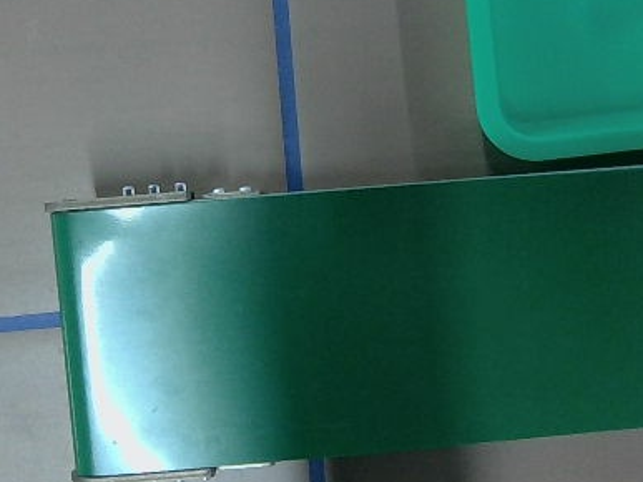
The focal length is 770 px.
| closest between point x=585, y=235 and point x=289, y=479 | point x=585, y=235 |
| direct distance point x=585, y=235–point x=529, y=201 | 3.7 centimeters |
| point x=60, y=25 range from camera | 47.9 centimeters |
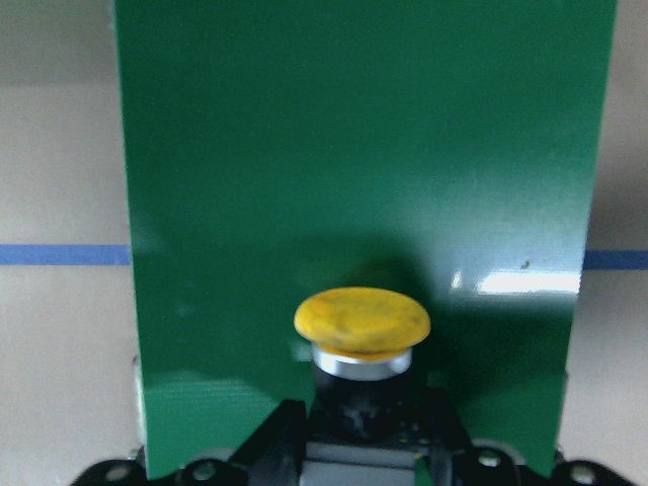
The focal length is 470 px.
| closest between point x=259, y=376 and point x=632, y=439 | point x=259, y=376 |
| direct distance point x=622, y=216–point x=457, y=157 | 13.3 centimeters |
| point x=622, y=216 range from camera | 22.8 centimeters |
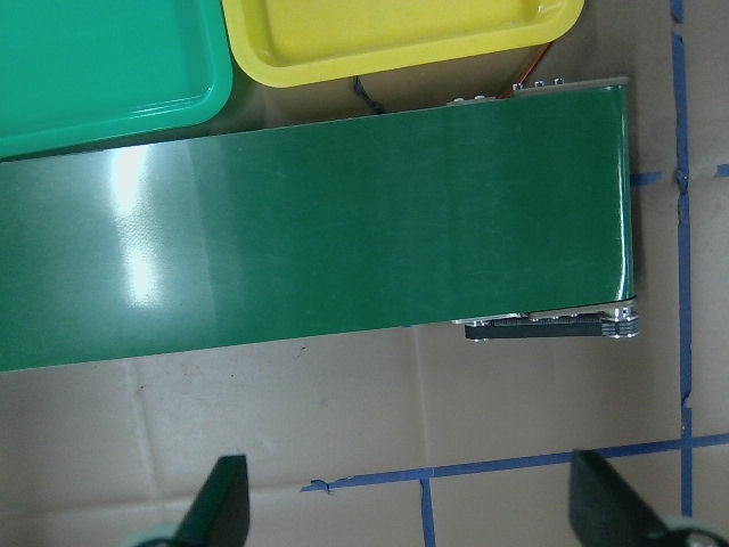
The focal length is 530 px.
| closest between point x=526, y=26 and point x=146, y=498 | point x=526, y=26 |
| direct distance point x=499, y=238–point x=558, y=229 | 4.2 centimeters |
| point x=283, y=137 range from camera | 35.9 centimeters |
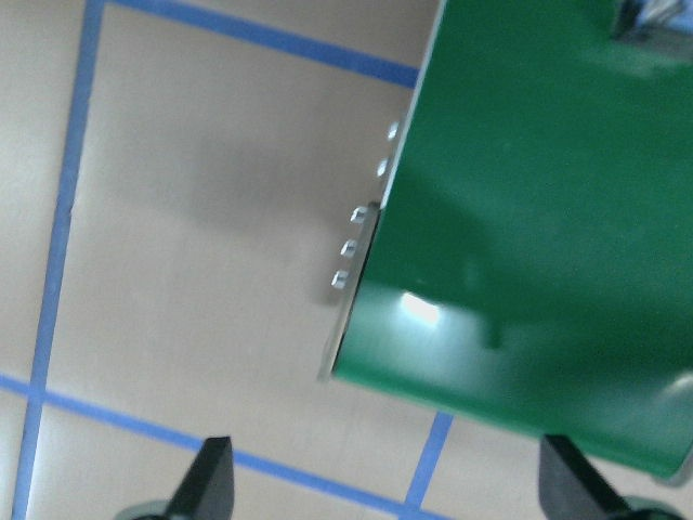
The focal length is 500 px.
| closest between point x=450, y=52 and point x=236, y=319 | point x=450, y=52 |
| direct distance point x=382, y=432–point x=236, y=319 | 10.8 centimeters |
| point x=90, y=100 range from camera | 26.7 centimeters |
